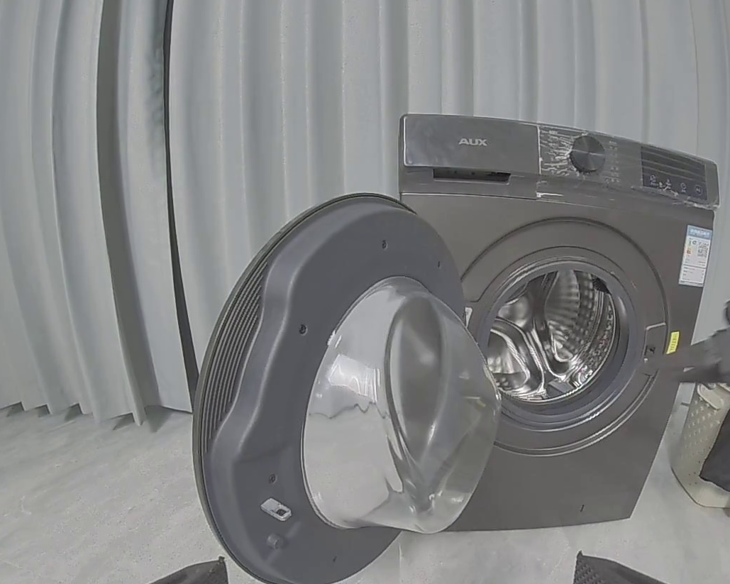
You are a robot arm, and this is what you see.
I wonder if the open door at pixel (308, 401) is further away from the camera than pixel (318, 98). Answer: nope
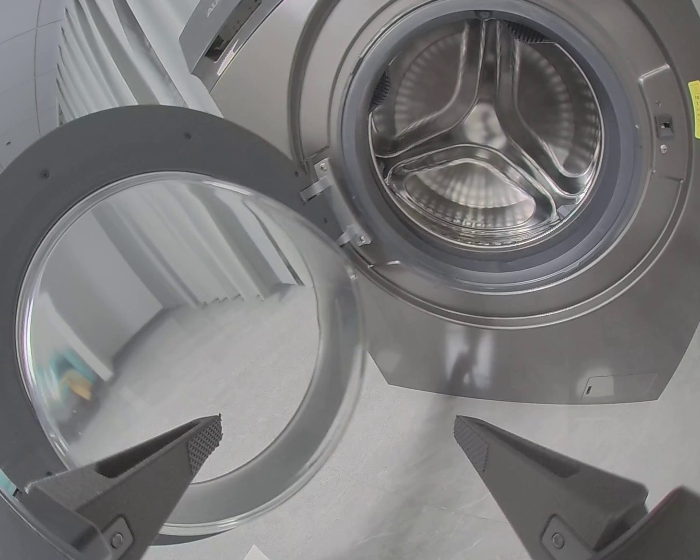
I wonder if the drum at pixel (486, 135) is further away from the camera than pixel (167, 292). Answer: nope
